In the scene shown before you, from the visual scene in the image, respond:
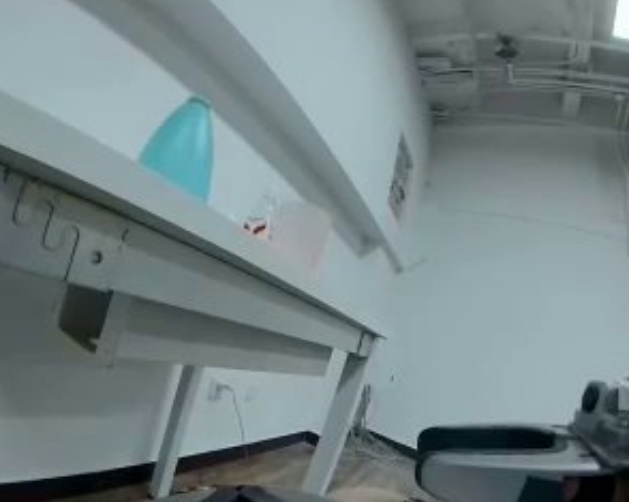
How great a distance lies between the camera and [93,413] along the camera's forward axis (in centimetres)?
68.0

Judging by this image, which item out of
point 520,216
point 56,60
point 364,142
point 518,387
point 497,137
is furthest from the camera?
point 497,137

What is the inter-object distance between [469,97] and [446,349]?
218.0cm

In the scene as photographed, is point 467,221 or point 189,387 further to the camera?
point 467,221

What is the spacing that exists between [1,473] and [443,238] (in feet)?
10.260

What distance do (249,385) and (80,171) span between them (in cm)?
135.8

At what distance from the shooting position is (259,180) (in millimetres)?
1288

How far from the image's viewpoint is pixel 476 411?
2229 mm

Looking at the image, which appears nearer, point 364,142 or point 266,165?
point 266,165

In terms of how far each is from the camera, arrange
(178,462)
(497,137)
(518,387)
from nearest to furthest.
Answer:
(178,462) → (518,387) → (497,137)

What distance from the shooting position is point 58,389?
598 millimetres

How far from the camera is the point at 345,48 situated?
4.987ft

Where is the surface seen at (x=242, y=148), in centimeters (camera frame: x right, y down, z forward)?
(-25.0, -38.5, 118.7)

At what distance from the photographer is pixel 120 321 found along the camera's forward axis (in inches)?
9.02

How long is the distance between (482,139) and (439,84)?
2.109ft

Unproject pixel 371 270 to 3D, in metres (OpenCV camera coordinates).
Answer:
(0.407, 0.132, 2.381)

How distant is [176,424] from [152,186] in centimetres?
92.7

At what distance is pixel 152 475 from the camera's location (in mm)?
851

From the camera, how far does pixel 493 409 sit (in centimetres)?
219.1

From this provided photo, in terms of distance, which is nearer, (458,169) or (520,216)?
(520,216)

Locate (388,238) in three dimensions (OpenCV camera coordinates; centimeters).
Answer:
(50.9, -9.4, 232.1)

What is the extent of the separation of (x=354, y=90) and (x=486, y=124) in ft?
6.824

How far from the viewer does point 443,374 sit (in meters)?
2.423
